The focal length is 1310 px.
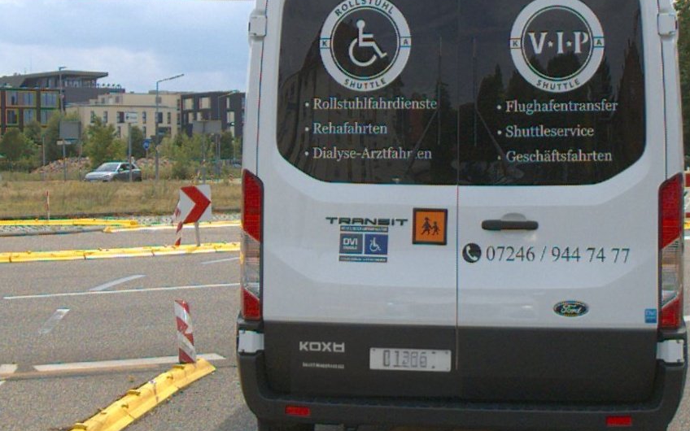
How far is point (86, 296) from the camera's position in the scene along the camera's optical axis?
44.4 feet

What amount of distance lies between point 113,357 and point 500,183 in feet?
17.3

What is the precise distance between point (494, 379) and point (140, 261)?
12392mm

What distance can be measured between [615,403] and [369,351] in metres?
1.02

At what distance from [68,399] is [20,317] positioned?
376 cm

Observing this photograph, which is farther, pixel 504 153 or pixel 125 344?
pixel 125 344

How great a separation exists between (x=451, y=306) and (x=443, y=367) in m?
0.29

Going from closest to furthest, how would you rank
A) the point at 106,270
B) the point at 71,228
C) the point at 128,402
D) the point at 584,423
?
the point at 584,423, the point at 128,402, the point at 106,270, the point at 71,228

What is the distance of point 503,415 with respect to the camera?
17.5ft

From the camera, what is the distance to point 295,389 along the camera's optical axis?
5.48 meters

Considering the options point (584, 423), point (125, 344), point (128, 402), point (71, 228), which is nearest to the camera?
point (584, 423)

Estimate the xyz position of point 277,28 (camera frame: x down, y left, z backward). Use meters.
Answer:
(-0.77, 0.29, -5.61)

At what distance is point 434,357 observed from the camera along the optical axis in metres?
5.54

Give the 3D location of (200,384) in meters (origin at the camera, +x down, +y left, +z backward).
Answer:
(1.07, 0.96, -8.79)

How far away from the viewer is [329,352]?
18.1ft

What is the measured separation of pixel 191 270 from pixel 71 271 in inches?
58.2

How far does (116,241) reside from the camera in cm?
2086

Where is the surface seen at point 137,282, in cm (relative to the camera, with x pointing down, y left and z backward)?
(73, 238, -1501)

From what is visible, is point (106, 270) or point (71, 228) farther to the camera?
point (71, 228)

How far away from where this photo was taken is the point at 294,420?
5.49 metres

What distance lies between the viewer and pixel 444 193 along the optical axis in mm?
5419

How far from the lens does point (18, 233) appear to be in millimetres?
21952

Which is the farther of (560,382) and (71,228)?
(71,228)
